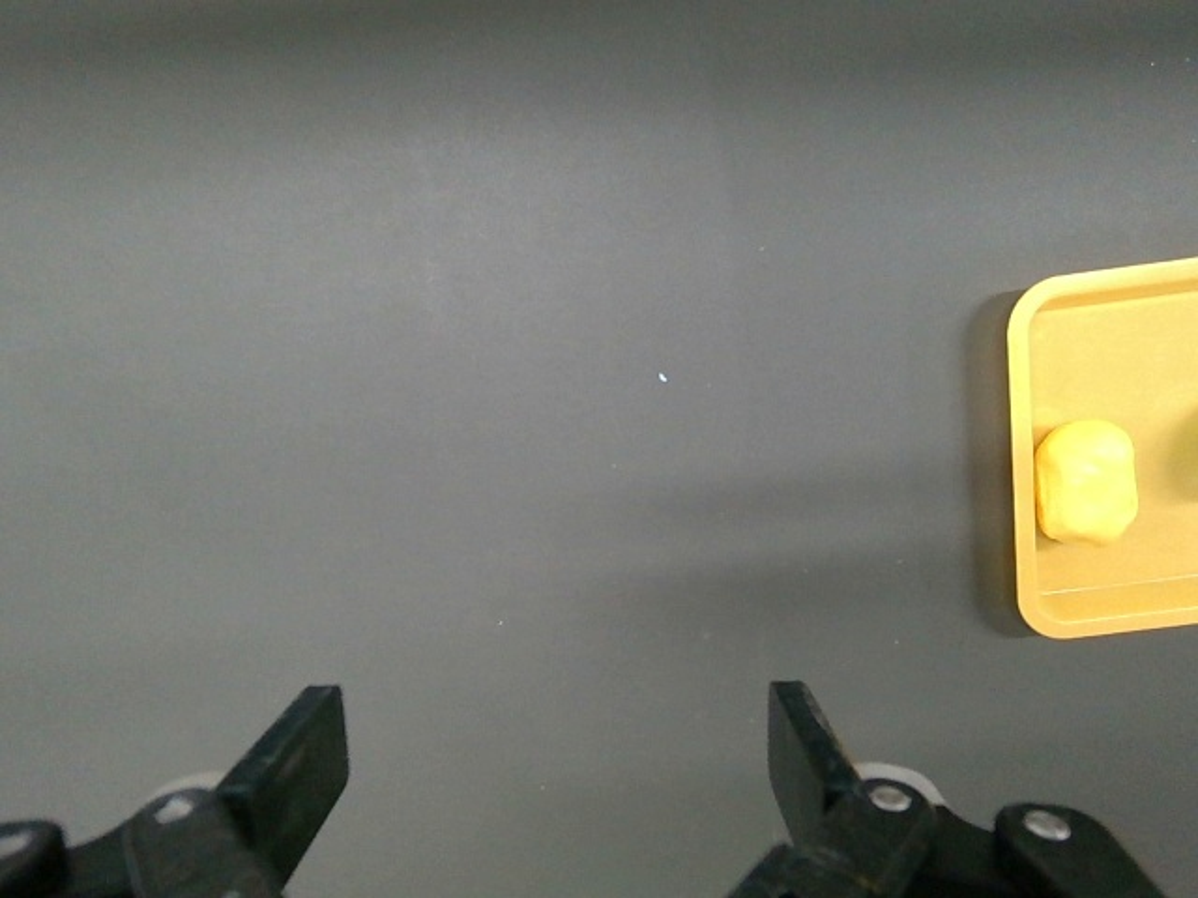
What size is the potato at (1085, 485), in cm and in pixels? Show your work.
True size ≈ 8.4 cm
Edges: (1085, 420), (1085, 541)
Apparent size = 541 − 420 = 121 px
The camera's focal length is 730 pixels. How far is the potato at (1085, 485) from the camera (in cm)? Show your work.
Depth = focal length × true size / apparent size = 730 × 8.4 / 121 = 50.7 cm
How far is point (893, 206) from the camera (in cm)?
50.7
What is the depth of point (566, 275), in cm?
51.7
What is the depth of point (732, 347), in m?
0.524
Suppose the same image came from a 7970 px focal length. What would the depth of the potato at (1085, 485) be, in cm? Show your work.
Depth = focal length × true size / apparent size = 7970 × 8.4 / 121 = 553.3 cm
